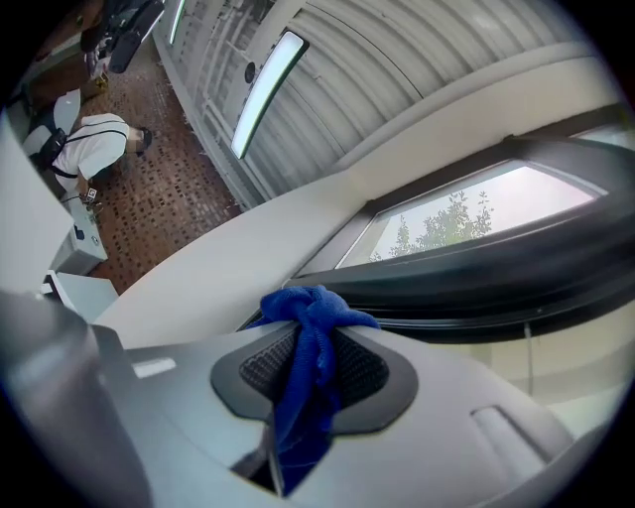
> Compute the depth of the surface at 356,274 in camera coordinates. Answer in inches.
9.3 inches, roughly.
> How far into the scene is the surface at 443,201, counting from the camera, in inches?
Around 25.3 inches.
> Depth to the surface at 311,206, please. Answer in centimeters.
I'd say 67.5 centimeters.
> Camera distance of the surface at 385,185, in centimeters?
About 91.1 centimeters from the camera.
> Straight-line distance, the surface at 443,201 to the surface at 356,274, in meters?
roughly 0.787 meters
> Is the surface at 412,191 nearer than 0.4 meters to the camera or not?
No.
